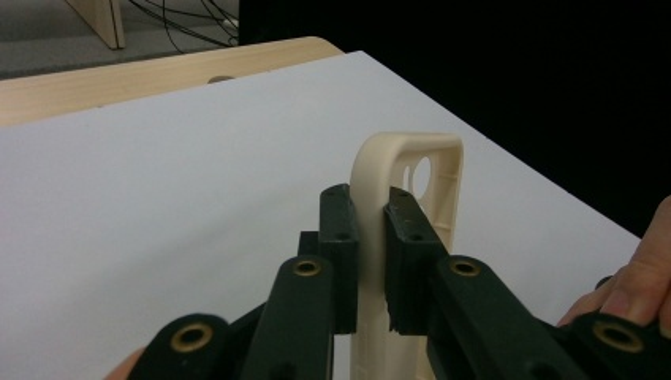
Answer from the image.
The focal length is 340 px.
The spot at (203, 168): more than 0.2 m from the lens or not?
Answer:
Yes
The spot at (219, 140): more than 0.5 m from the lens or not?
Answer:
No
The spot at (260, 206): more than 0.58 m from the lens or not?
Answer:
No
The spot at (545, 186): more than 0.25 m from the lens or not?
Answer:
Yes
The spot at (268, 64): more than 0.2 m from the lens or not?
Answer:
Yes
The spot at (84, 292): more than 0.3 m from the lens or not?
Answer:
No
